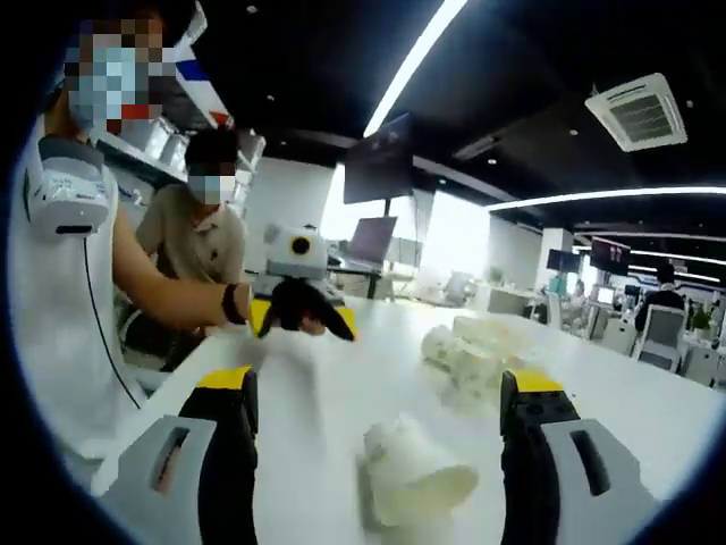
<question>Distance, the surface at (313,436) to the surface at (329,315)?
A: 0.12m
B: 0.06m</question>
<answer>A</answer>
<question>Is the camera more than 7m away from the surface at (442,126)?
A: No
B: Yes</question>
<answer>A</answer>
<question>For this photo, is the surface at (432,401) or the surface at (471,140) closer to the camera?
A: the surface at (432,401)
B: the surface at (471,140)</question>
<answer>A</answer>
<question>Of the surface at (313,436) and the surface at (348,97), which has the smaller depth?
A: the surface at (313,436)
B: the surface at (348,97)</question>
<answer>A</answer>
<question>Checking: how far is the surface at (471,140) from the surface at (348,97)?
A: 1.13m
B: 1.95m</question>
<answer>B</answer>
<question>Is the surface at (329,315) more in the foreground than the surface at (550,262)?
A: No
B: Yes</question>
<answer>B</answer>
<question>Using depth, how far is the surface at (550,262) from the surface at (442,126)?
A: 4.52m
B: 2.89m</question>
<answer>B</answer>
